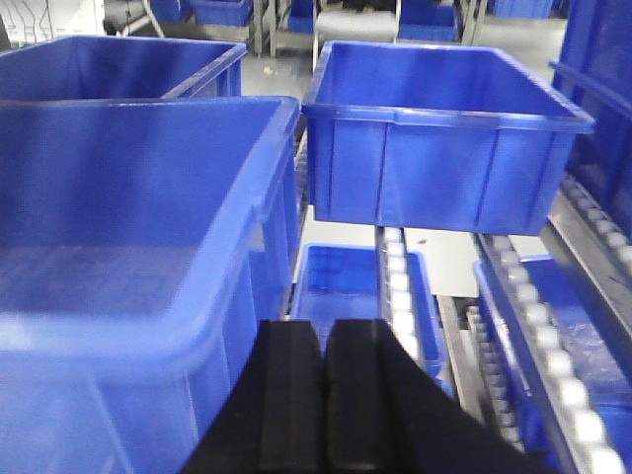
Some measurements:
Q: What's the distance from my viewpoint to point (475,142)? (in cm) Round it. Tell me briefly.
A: Looking through the camera, point (475,142) is about 59 cm away.
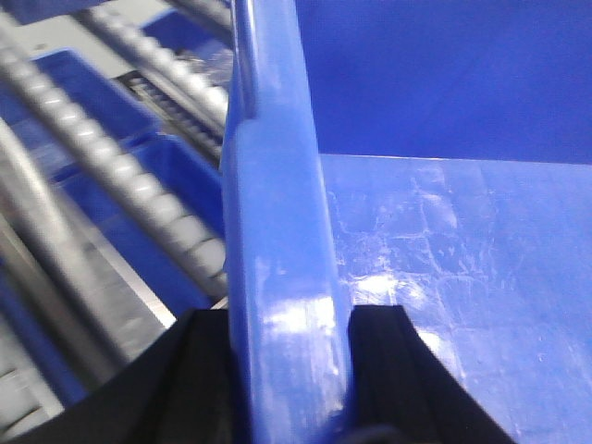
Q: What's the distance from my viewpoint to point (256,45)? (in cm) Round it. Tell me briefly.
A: Looking through the camera, point (256,45) is about 14 cm away.
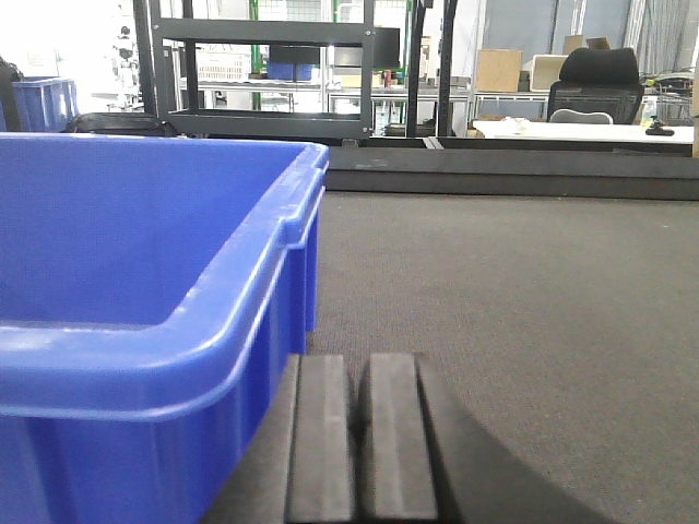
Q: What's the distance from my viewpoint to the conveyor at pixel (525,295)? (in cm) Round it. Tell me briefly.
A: Looking through the camera, the conveyor at pixel (525,295) is about 57 cm away.
